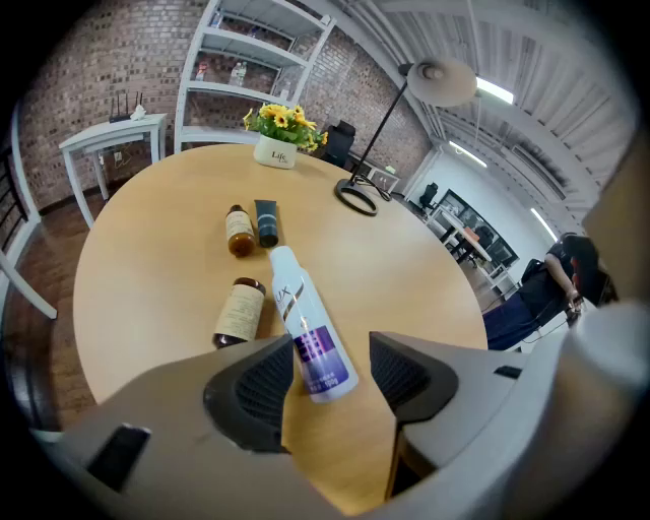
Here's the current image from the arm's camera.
Let me know the depth of the purple label. (Unit: centimeters)
If it isn't there, say N/A. Answer: 10.0 cm
Give a pixel on a small amber bottle, and its distance along the optical axis in centimeters. If it isn't there, say N/A. Answer: 239,231, 15.7 cm
From the camera's point of view, is the point at 329,156 or the point at 385,170 farther away? Answer: the point at 385,170
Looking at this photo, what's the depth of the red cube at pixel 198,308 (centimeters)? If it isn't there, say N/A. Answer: N/A
